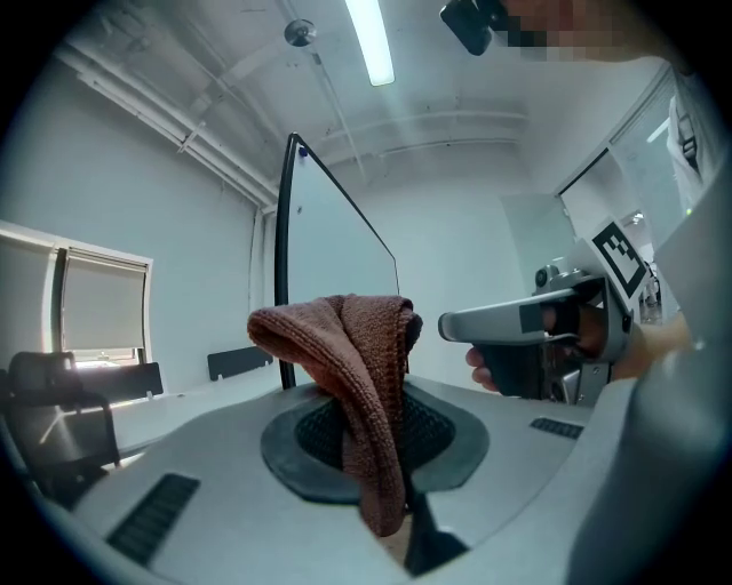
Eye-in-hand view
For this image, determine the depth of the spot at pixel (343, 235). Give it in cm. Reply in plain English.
Somewhere near 53.5 cm.
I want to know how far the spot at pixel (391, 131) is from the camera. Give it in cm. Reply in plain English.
It's about 165.0 cm away.
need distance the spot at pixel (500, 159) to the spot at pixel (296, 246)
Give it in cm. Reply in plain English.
Just about 278.7 cm.
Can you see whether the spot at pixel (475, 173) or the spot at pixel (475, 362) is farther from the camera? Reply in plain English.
That would be the spot at pixel (475, 173).
